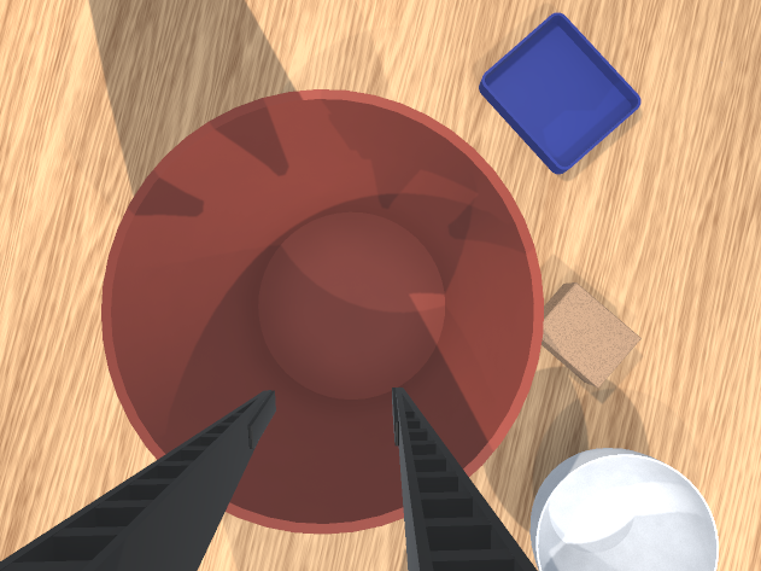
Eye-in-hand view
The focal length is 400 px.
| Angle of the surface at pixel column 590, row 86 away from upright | 90 deg |
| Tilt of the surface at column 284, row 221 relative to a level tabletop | 78 deg |
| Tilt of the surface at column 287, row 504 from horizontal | 86 deg |
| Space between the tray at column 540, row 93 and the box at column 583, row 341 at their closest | 8.6 cm |
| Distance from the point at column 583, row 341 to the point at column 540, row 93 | 19.4 cm |
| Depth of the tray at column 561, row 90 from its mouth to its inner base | 0.9 cm |
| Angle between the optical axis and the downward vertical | 3 deg |
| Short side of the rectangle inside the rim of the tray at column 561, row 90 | 7.9 cm |
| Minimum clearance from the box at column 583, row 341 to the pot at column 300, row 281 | 5.3 cm |
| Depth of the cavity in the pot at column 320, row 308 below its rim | 13.3 cm |
